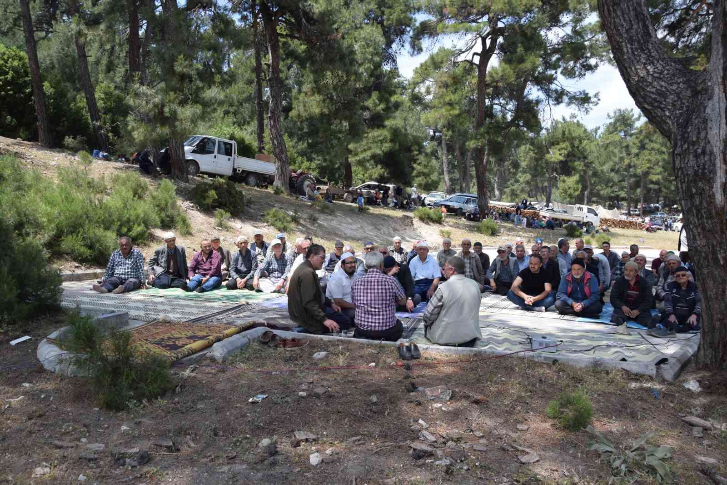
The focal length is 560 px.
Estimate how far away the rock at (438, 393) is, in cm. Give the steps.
Opposite edges: (424, 390), (451, 394)
Actual size ≈ 23.4 cm
Size in pixels = √((451 - 424)² + (394 - 390)²) = 27 px
Depth = focal length · actual size / size in pixels = 560 · 23.4 / 27 = 485.3 cm
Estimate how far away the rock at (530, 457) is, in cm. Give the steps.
Opposite edges: (519, 461), (538, 455)
Actual size ≈ 13.0 cm
Size in pixels = √((538 - 519)² + (461 - 455)²) = 20 px
Depth = focal length · actual size / size in pixels = 560 · 13.0 / 20 = 364.0 cm
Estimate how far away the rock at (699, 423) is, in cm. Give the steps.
Opposite edges: (682, 418), (713, 426)
Actual size ≈ 25.3 cm
Size in pixels = √((713 - 682)² + (426 - 418)²) = 32 px
Depth = focal length · actual size / size in pixels = 560 · 25.3 / 32 = 442.8 cm
